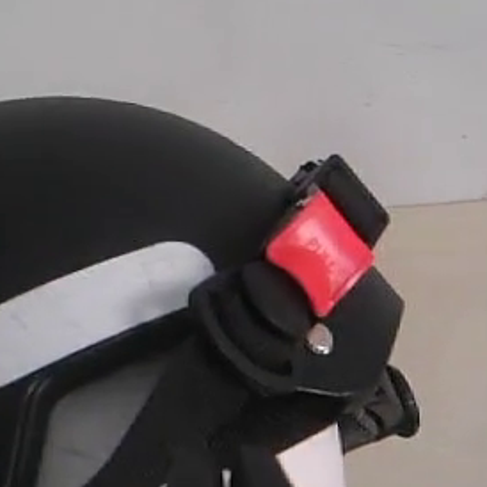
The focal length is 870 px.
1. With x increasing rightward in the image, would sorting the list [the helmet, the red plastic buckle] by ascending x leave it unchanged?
yes
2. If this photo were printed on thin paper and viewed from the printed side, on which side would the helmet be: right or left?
left
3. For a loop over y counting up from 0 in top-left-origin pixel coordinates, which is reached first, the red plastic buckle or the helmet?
the red plastic buckle
